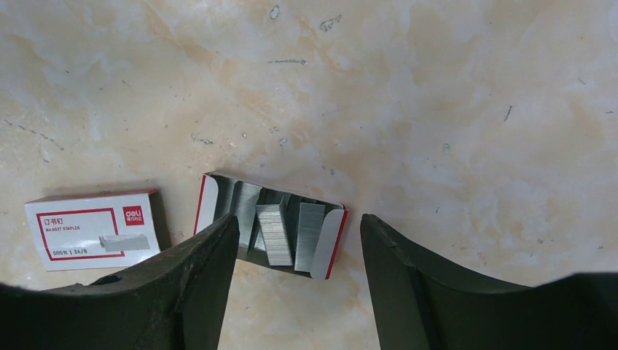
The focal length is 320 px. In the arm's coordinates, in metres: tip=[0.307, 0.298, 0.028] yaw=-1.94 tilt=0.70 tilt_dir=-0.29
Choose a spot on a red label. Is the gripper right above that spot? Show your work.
Red label: pixel (134, 218)
Where the gripper would land: (301, 217)
Offset right in the picture ≈ -0.084 m
Offset up in the picture ≈ -0.002 m
Picture right, in the arm's axes = (cos(yaw), sin(yaw)) = (cos(-1.94), sin(-1.94)) = (-0.361, -0.933)
Picture up, in the arm's axes = (-sin(yaw), cos(yaw)) = (0.933, -0.361)
Move = offset right · picture right + offset up · picture up = -0.084 · (-0.361, -0.933) + (-0.002) · (0.933, -0.361) = (0.028, 0.079) m
Goal = tip + move = (0.307, 0.298) + (0.028, 0.079) = (0.335, 0.377) m
Distance to move = √(0.028² + 0.079²) = 0.084 m
Lined up (within 0.02 m)? 0.084 ≥ 0.02, so no
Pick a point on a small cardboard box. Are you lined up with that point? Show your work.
Small cardboard box: pixel (97, 231)
Where the gripper would land: (301, 217)
Offset right in the picture ≈ -0.104 m
Offset up in the picture ≈ -0.010 m
Picture right, in the arm's axes = (cos(yaw), sin(yaw)) = (cos(-1.94), sin(-1.94)) = (-0.361, -0.933)
Picture up, in the arm's axes = (-sin(yaw), cos(yaw)) = (0.933, -0.361)
Move = offset right · picture right + offset up · picture up = -0.104 · (-0.361, -0.933) + (-0.010) · (0.933, -0.361) = (0.028, 0.101) m
Goal = tip + move = (0.307, 0.298) + (0.028, 0.101) = (0.335, 0.399) m
Distance to move = √(0.028² + 0.101²) = 0.105 m
Lined up (within 0.02 m)? 0.105 ≥ 0.02, so no
